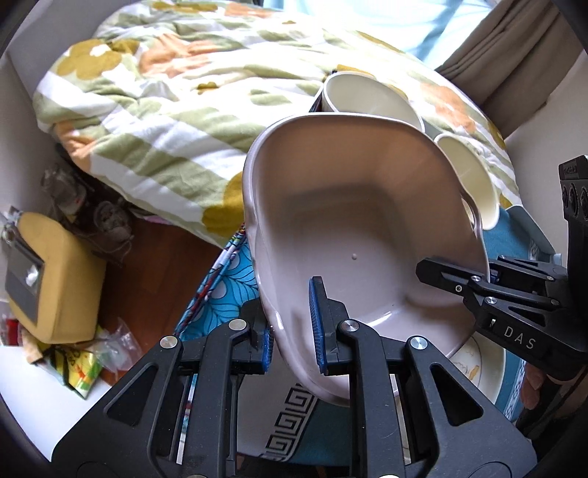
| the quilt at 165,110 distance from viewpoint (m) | 0.40 |
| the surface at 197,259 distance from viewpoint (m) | 0.82 |
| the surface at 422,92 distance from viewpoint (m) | 0.63 |
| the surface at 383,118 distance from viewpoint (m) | 0.12 |
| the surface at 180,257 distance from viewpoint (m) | 0.81 |
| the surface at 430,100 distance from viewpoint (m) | 0.63 |
